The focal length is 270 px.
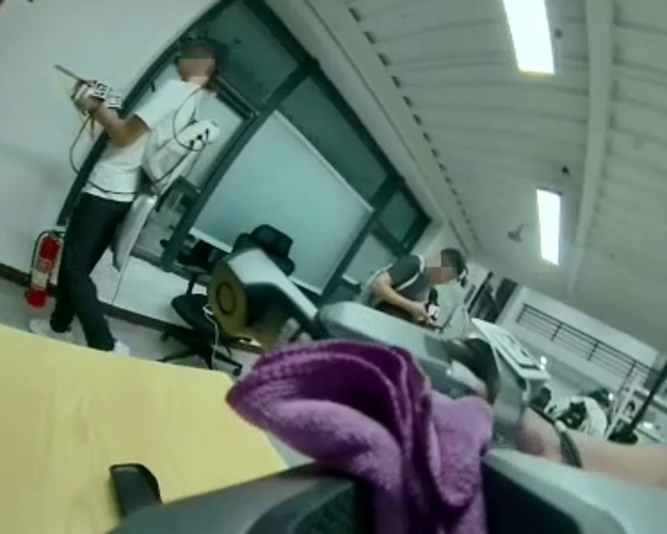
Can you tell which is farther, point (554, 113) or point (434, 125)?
point (434, 125)

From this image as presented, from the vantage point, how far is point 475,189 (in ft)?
9.212

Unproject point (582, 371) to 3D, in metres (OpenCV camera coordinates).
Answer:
(4.936, 1.961, 3.537)

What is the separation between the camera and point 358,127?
270.3 centimetres

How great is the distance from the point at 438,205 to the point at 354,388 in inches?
136.70

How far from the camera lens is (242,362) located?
88.13 inches

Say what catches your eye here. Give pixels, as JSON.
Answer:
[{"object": "cloth", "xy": [386, 447]}]

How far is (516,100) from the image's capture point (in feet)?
4.897

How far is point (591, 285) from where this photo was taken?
2.401m

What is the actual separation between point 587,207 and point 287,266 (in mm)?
2352

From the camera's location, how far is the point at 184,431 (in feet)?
1.268

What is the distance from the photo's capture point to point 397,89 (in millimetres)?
2280

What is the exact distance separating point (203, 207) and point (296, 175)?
864 millimetres

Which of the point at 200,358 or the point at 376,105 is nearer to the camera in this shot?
the point at 200,358

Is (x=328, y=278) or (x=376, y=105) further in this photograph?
(x=328, y=278)

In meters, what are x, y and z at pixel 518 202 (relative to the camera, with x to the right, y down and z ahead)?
(1.877, -0.783, 2.393)

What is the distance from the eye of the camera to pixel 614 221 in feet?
4.908

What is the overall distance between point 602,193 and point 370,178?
7.570ft
